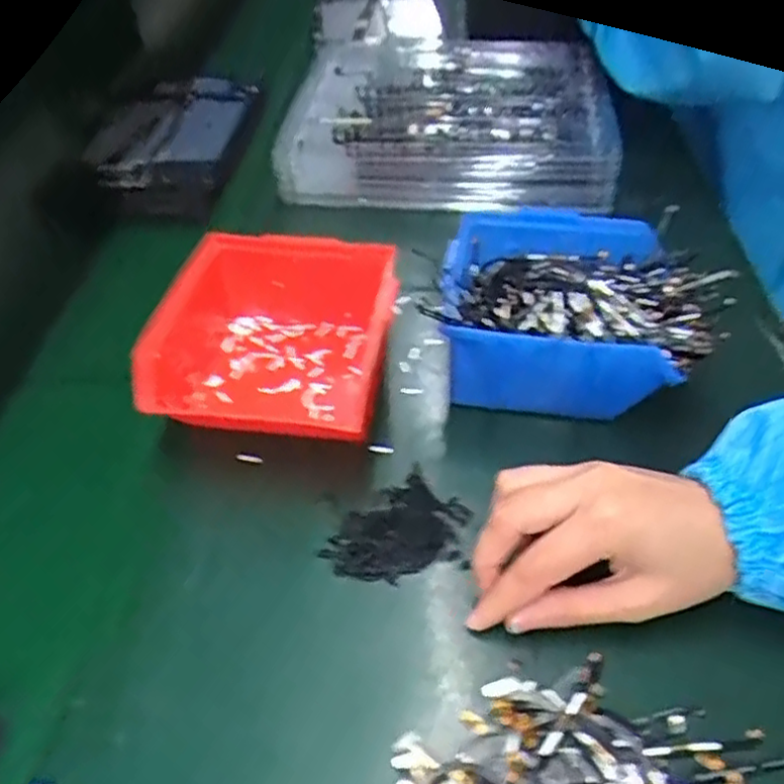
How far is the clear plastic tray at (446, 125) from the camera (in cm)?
66.5
